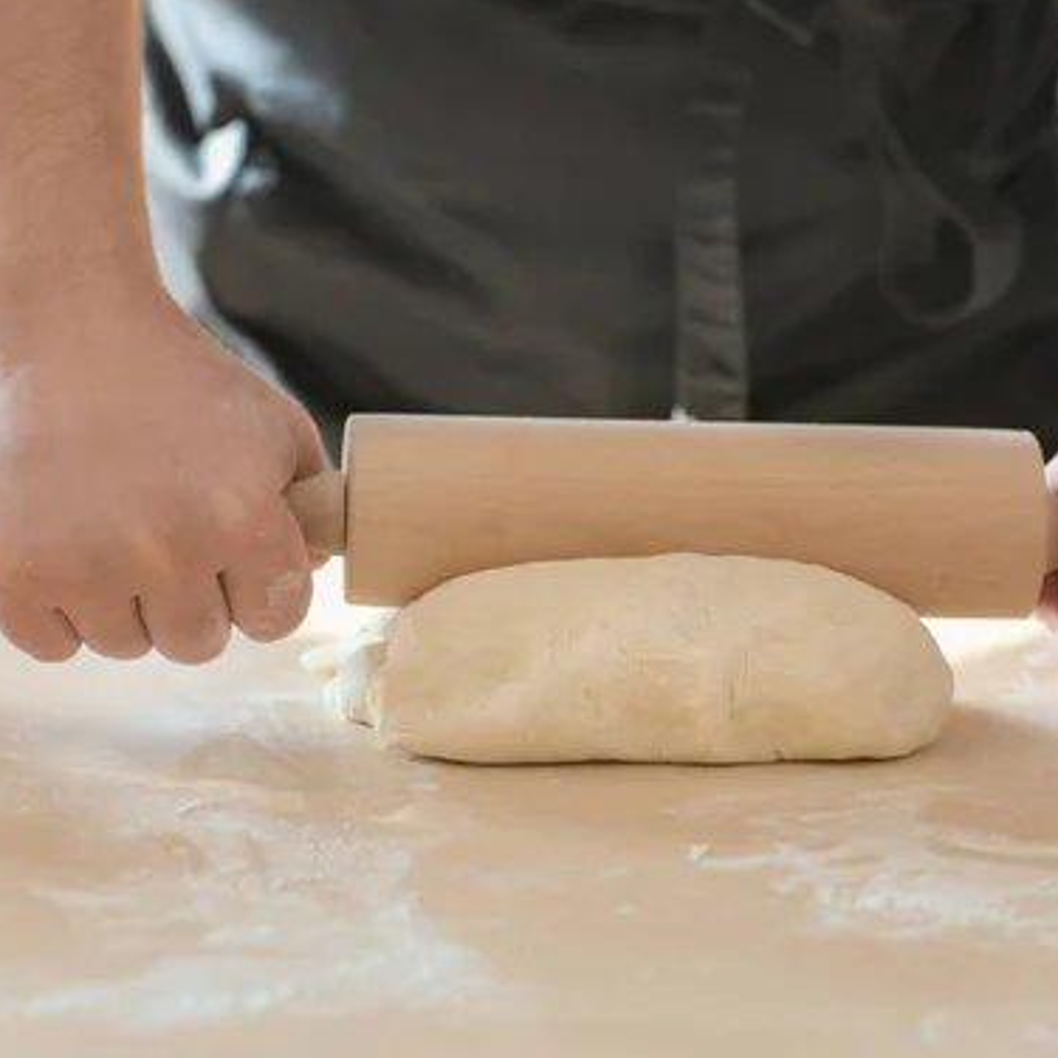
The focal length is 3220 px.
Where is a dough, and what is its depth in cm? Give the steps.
Location: (650, 664)
Opposite edges: (311, 664), (943, 664)
Span in the image = 943 - 311 = 632 px
Actual span ≈ 18.6 cm
Depth = focal length × actual span / span in the image = 3220 × 18.6 / 632 = 94.8 cm
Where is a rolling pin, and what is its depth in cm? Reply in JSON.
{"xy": [692, 500], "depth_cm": 97.4}
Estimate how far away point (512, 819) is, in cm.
90.1
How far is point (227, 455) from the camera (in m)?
0.935
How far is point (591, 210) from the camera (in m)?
1.182
